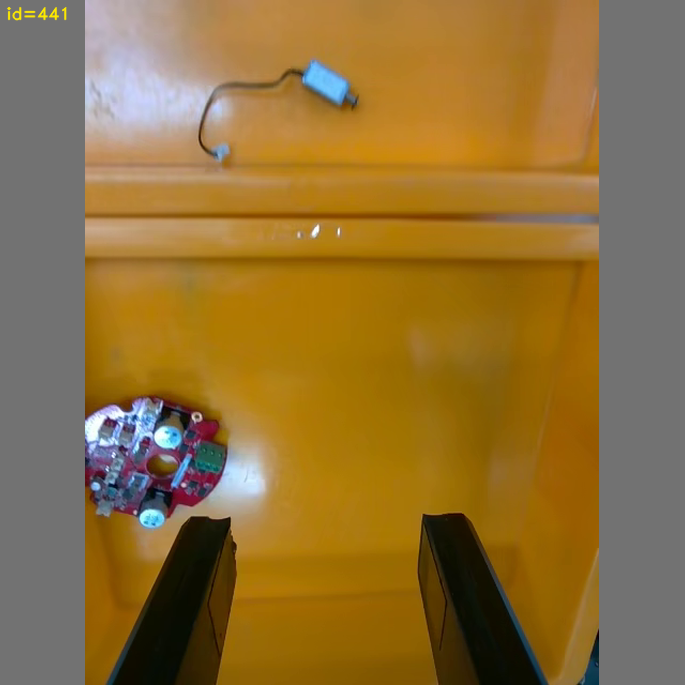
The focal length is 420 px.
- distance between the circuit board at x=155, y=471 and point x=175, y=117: 20.6 centimeters
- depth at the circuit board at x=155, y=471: 26.5 centimeters
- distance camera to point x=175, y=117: 20.4 centimeters
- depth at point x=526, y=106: 21.2 centimeters
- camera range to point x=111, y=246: 16.2 centimeters
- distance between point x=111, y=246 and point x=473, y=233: 14.3 centimeters
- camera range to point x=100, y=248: 16.2 centimeters
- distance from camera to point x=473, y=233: 16.9 centimeters
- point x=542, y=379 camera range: 26.8 centimeters
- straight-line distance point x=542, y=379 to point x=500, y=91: 17.0 centimeters
